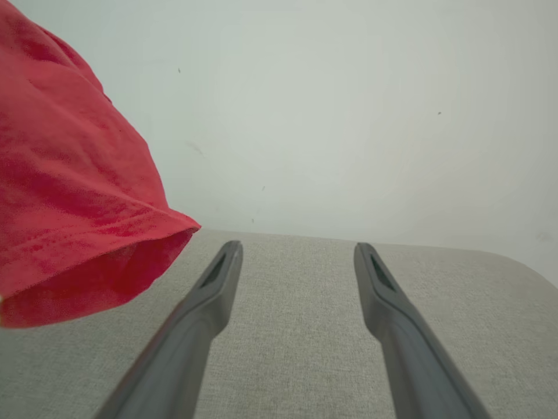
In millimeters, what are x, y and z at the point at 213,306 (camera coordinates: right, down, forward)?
(-18, 27, 80)

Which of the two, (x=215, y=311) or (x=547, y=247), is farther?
(x=547, y=247)

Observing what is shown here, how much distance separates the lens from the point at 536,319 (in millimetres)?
282

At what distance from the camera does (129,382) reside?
2.33 inches

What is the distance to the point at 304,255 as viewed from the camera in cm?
37.4

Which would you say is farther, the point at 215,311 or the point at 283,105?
the point at 283,105

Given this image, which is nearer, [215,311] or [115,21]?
[215,311]

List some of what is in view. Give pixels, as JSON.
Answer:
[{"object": "garment", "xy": [47, 174]}]

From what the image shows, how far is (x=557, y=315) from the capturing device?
289 millimetres

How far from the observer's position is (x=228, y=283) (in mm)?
87

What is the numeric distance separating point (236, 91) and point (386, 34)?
0.31 metres

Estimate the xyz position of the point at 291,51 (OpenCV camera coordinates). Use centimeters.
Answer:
(2.3, -30.4, 54.8)

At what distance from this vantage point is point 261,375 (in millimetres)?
213

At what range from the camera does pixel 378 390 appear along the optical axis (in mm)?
204

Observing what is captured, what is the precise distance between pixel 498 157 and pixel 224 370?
0.66m

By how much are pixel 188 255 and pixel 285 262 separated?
121 mm

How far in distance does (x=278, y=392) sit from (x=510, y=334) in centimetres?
23.3

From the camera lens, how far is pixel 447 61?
1.682 ft
